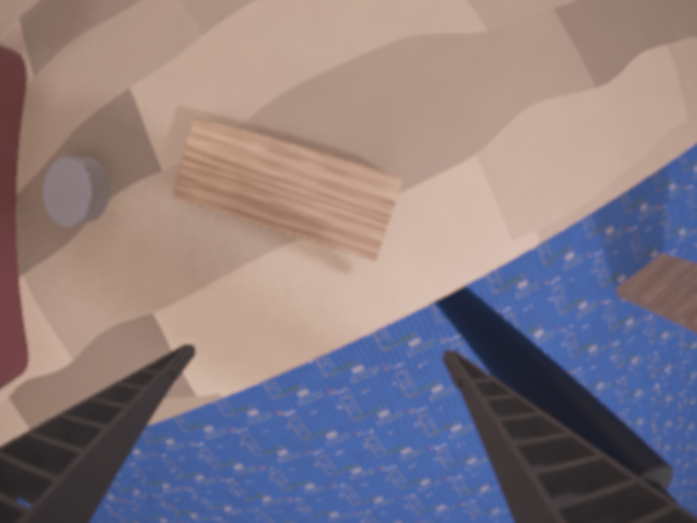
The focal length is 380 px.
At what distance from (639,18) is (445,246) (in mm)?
227

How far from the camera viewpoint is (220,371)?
0.211 meters

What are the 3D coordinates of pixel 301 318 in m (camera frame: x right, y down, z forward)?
(-0.026, 0.032, 0.206)

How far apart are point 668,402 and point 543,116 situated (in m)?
2.044

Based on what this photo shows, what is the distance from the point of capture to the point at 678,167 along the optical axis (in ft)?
3.589

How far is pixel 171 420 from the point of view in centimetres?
124.2

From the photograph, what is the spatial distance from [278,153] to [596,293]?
1401mm

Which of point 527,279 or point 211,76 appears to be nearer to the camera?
point 211,76

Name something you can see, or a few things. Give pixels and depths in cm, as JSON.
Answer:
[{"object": "block", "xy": [287, 188], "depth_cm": 16.8}, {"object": "cylinder", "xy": [76, 190], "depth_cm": 16.8}]

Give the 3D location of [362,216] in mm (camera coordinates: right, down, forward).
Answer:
(6, -20, 171)

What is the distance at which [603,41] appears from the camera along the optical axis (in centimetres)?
17.5

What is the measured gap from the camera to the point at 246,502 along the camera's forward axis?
133.3 cm

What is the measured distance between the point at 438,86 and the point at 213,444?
57.42 inches

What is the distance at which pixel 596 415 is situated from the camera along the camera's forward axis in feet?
1.083

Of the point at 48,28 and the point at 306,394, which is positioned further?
the point at 306,394

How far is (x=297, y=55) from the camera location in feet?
0.580

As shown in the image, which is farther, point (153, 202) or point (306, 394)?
point (306, 394)

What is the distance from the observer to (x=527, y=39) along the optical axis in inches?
6.94
